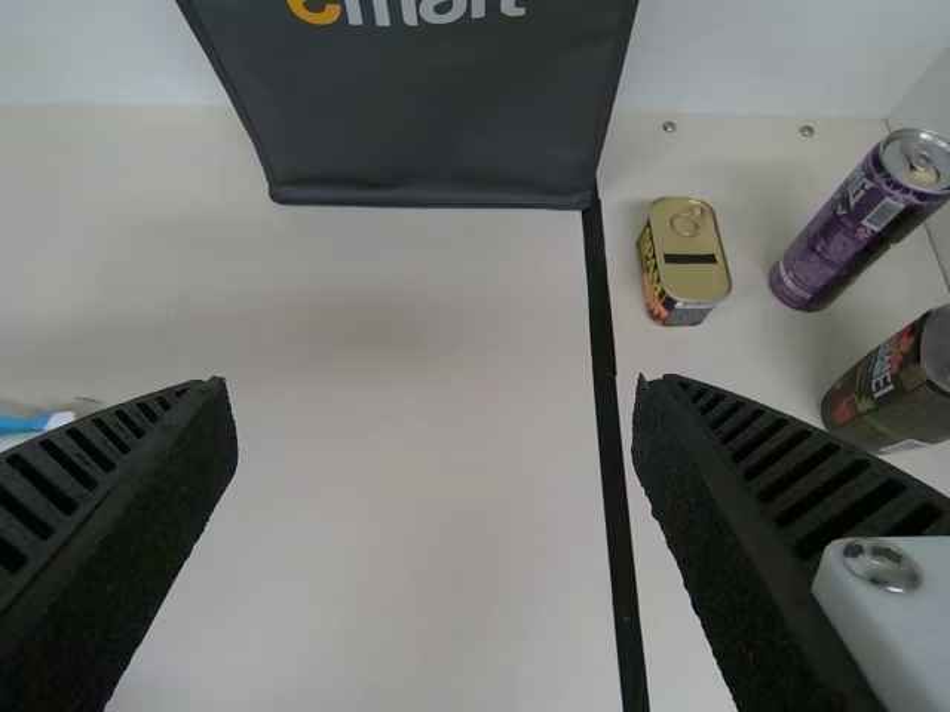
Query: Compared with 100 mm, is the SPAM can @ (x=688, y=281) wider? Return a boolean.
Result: False
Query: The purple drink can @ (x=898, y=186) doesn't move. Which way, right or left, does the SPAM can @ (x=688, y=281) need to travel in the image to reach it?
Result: right
